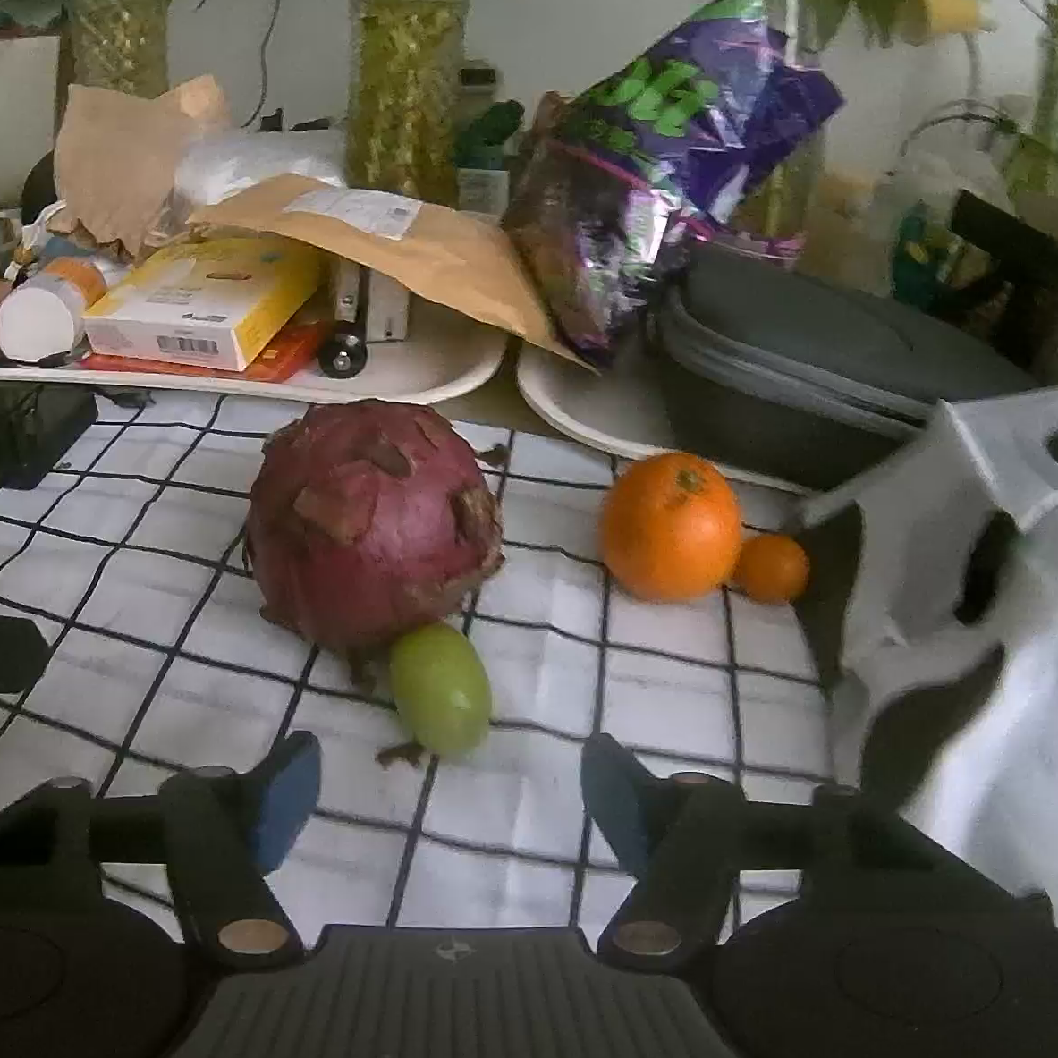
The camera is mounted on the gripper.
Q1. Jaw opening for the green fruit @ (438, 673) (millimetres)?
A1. 26 mm

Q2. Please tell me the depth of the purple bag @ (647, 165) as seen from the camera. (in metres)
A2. 0.258 m

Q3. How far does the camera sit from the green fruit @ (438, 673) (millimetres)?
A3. 183 mm

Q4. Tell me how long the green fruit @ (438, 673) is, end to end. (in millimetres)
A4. 37 mm

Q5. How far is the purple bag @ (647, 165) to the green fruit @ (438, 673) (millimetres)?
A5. 250 mm

